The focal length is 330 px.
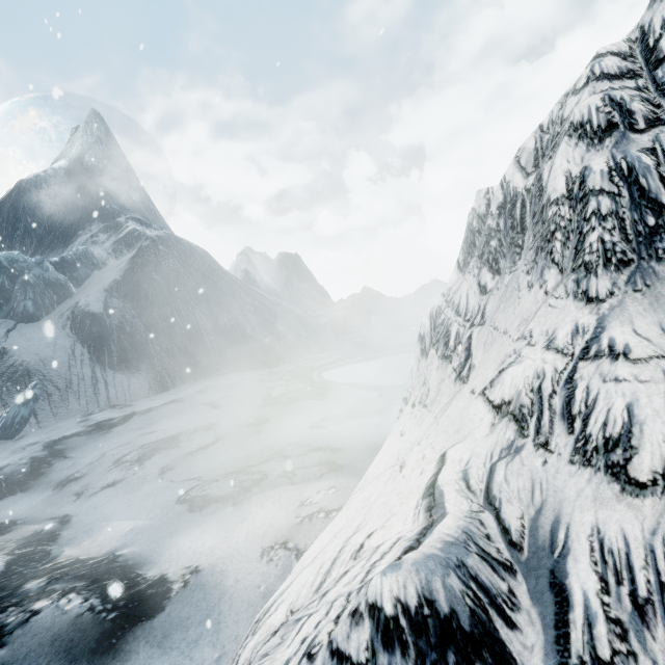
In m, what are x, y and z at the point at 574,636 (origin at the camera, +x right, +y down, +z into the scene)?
(0.86, 1.08, 1.19)

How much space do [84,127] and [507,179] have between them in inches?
2237

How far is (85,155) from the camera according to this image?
128 ft

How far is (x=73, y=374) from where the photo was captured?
52.1 feet

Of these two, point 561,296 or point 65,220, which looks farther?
point 65,220

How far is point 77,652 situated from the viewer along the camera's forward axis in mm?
2752

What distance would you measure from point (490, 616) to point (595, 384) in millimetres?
1148

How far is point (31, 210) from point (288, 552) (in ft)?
148

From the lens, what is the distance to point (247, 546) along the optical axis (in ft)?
12.9

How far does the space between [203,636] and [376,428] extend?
4847 mm

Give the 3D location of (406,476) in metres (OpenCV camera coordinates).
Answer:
(0.49, 0.96, 2.21)

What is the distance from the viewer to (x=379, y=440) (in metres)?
6.43

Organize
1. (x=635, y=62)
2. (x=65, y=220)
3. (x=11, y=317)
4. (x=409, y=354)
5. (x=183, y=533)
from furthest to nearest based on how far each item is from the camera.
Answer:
(x=65, y=220)
(x=11, y=317)
(x=409, y=354)
(x=183, y=533)
(x=635, y=62)

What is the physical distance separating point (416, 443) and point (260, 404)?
8659 mm

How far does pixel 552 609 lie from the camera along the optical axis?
1281 mm

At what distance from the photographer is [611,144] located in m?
2.29

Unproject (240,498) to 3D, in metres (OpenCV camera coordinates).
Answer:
(-1.40, 2.53, 5.08)

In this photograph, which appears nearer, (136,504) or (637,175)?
(637,175)

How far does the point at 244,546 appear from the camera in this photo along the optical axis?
396 cm

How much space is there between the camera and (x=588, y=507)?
1432 millimetres

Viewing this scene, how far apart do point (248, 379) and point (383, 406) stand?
781 centimetres

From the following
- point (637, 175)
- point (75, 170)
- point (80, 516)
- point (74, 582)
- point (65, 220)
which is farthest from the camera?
point (75, 170)
